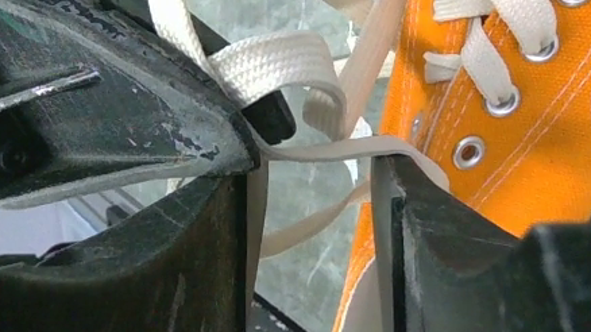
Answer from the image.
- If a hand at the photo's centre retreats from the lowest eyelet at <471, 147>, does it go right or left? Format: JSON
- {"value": "left"}
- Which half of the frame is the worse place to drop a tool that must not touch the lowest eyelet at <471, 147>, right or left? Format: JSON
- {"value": "right"}
